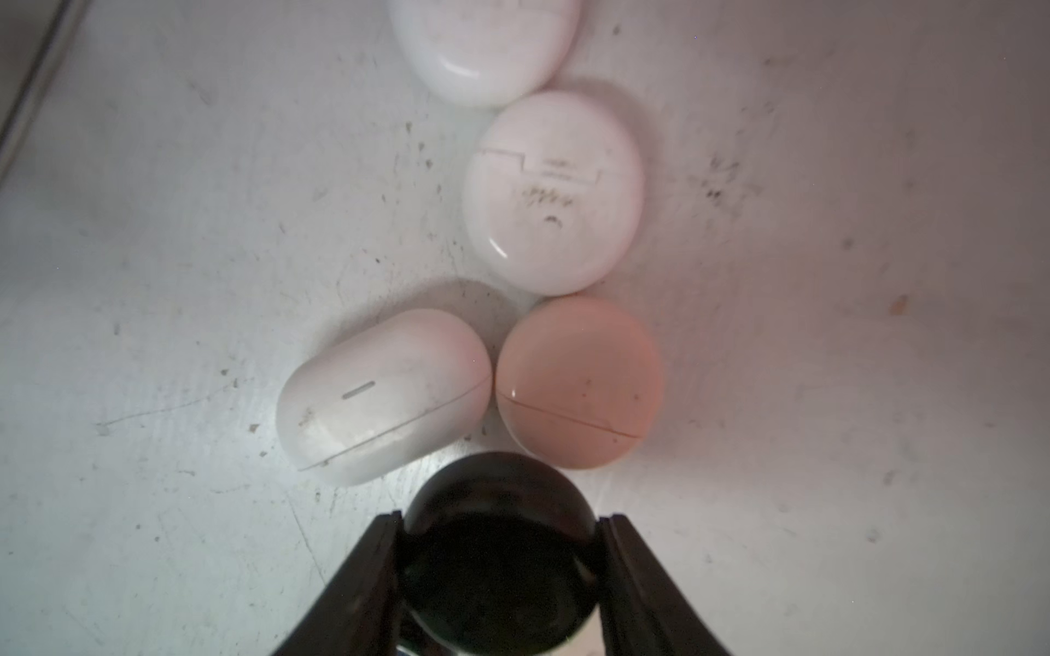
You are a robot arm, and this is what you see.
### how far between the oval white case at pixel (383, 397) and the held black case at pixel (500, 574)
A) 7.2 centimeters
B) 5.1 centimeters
B) 5.1 centimeters

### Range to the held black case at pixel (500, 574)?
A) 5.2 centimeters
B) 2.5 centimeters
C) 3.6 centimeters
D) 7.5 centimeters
D) 7.5 centimeters

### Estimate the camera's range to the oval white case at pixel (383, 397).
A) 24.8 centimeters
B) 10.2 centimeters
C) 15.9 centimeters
B) 10.2 centimeters

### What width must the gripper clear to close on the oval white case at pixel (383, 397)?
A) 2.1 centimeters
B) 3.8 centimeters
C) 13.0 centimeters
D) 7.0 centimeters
B) 3.8 centimeters

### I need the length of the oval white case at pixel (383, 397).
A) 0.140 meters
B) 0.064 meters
B) 0.064 meters

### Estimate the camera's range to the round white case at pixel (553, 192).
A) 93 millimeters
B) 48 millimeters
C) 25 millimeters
A) 93 millimeters

